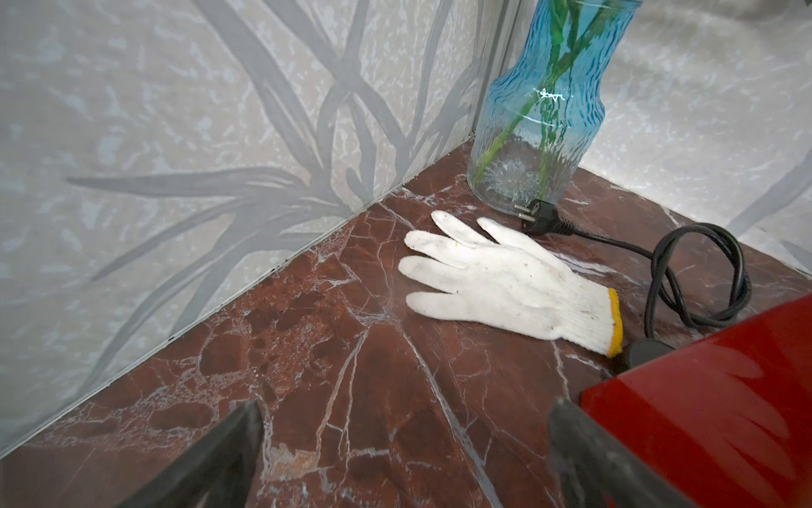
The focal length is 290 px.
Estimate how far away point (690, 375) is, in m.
0.146
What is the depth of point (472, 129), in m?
0.548
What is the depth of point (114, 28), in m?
0.159
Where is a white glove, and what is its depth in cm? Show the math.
Pixel: (511, 288)
Endpoints: (408, 256), (618, 303)
Apparent size = sqrt((618 - 408)**2 + (303 - 256)**2) = 215 px
Real size ~ 20.4 cm
Depth = focal length * real size / apparent size = 290 * 20.4 / 215 = 27.5 cm
